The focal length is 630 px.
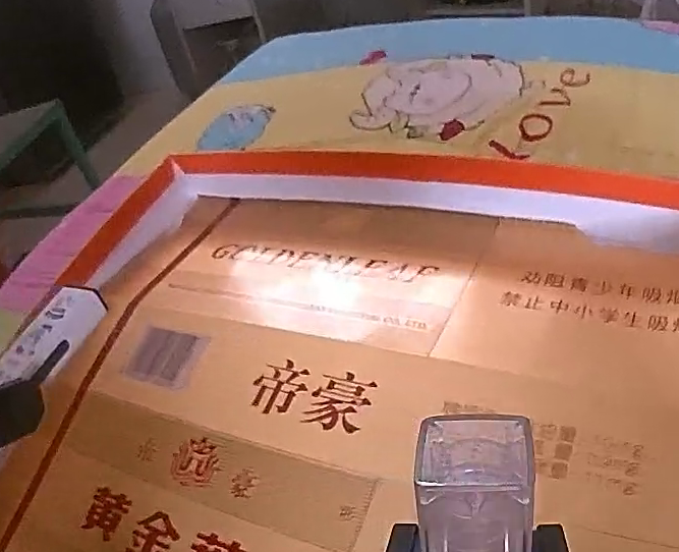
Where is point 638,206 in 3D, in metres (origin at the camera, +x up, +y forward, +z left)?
(0.031, 0.228, -0.116)

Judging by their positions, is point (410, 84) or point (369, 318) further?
point (410, 84)

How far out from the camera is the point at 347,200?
0.305m

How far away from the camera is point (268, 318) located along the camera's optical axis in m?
0.264

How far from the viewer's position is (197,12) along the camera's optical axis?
1.931 m

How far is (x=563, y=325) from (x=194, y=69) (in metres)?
2.186

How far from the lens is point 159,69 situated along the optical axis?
2753 mm

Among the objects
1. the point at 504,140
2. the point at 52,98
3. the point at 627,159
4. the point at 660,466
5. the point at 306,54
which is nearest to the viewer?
the point at 660,466

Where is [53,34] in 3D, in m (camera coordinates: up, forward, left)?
(1.084, 2.427, 1.297)

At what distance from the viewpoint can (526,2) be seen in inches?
60.28

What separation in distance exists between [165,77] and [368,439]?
2.870 meters

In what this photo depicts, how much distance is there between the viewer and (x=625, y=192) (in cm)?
22.9

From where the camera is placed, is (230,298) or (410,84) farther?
(410,84)

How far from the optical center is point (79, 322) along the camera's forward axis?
21.8 centimetres

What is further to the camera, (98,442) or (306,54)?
(306,54)

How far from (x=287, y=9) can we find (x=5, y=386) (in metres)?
1.959

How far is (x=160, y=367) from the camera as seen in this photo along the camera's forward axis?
0.262 m

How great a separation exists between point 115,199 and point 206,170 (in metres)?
0.102

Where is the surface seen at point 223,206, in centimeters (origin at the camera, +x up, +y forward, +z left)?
(3.9, 34.5, 6.5)

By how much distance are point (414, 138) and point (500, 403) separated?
0.637 feet

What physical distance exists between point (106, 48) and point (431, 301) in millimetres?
2960

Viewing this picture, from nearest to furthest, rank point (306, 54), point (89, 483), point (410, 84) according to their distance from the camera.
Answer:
point (89, 483)
point (410, 84)
point (306, 54)

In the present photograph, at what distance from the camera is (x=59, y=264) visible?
363 millimetres
